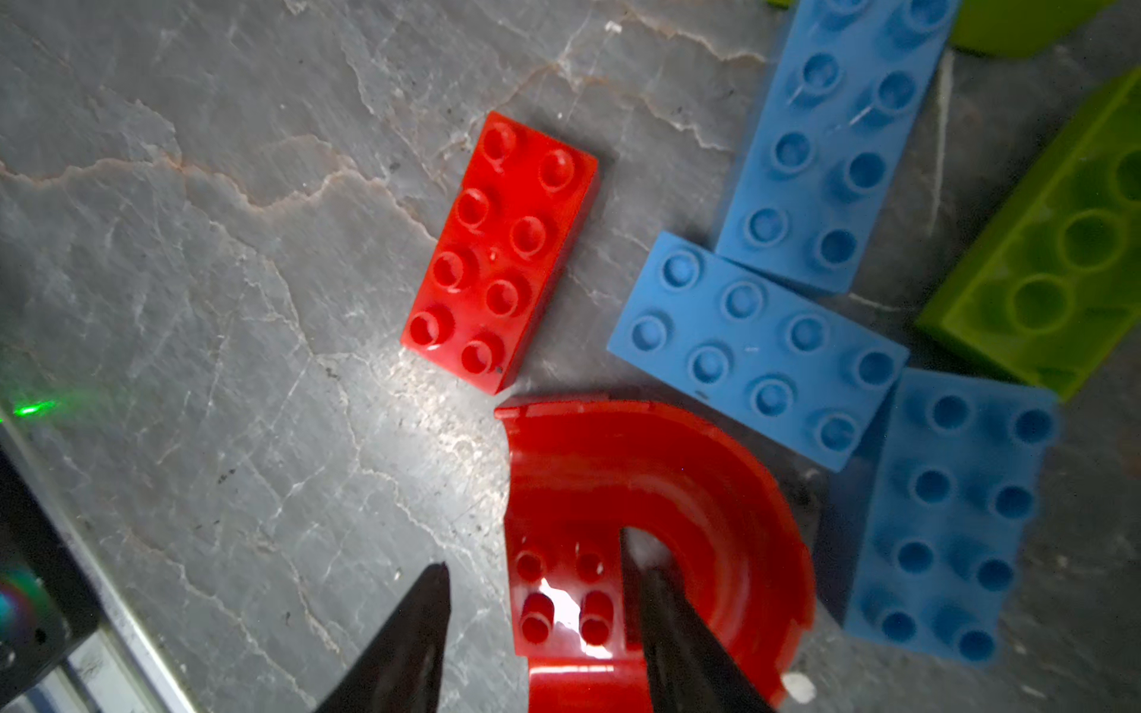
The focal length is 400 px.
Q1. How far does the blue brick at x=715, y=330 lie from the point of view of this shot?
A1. Approx. 9.8 cm.

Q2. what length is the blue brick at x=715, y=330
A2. Approx. 6.3 cm.

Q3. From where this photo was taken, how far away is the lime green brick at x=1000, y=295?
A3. Approx. 9.3 cm.

